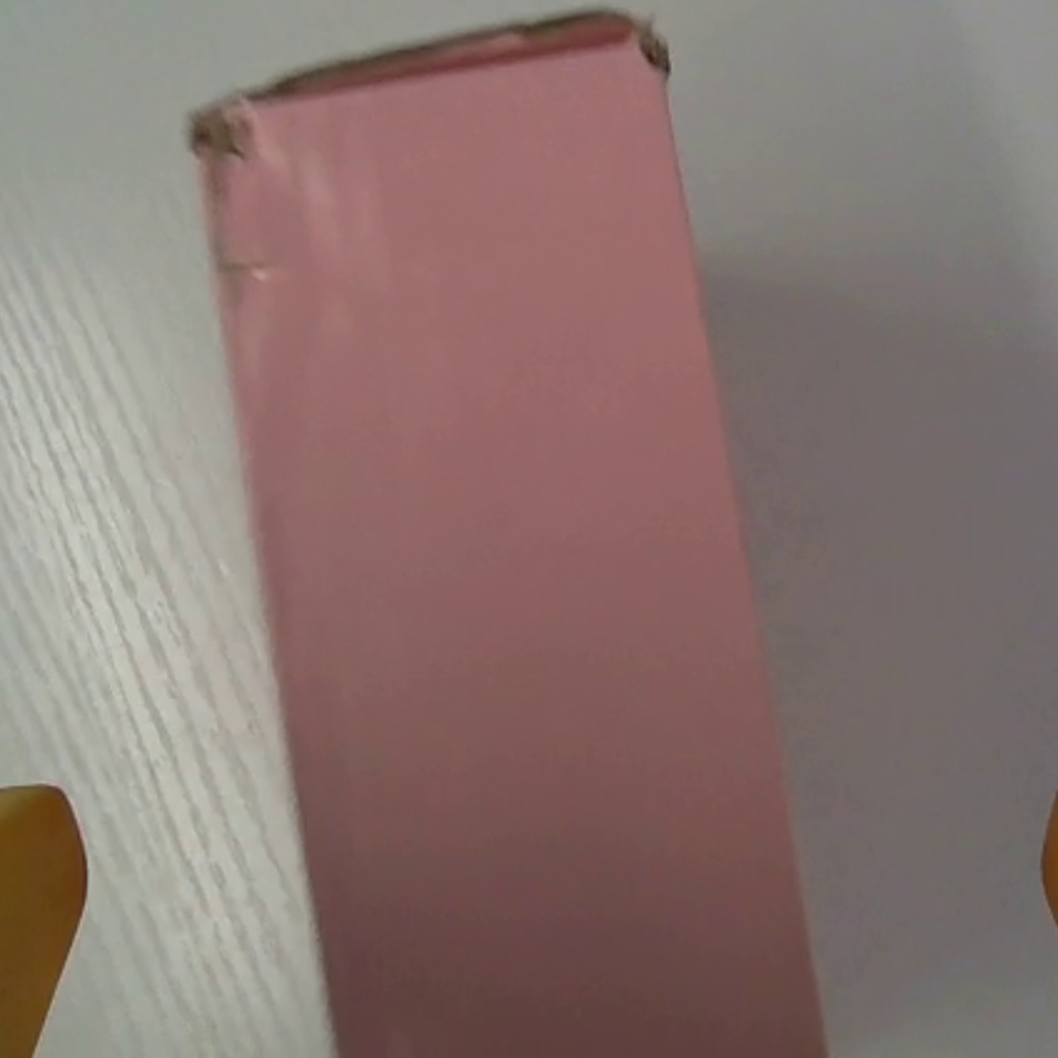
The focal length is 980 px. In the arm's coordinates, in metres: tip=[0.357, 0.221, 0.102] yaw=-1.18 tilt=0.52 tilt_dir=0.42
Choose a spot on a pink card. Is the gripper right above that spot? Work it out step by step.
Pink card: at (497, 560)
Where the gripper would land: (562, 827)
Offset right in the image ≈ -0.005 m
Offset up in the image ≈ 0.027 m
Image right, in the arm's axes = (cos(yaw), sin(yaw)) = (cos(-1.18), sin(-1.18)) = (0.381, -0.925)
Image up, in the arm's axes = (-sin(yaw), cos(yaw)) = (0.925, 0.381)
Move = offset right × image right + offset up × image up = -0.005 × (0.381, -0.925) + 0.027 × (0.925, 0.381) = (0.023, 0.015) m
Target = tip + move = (0.357, 0.221) + (0.023, 0.015) = (0.380, 0.236) m
Distance to move = √(0.023² + 0.015²) = 0.027 m
Lined up (within 0.02 m)? 0.027 ≥ 0.02, so no
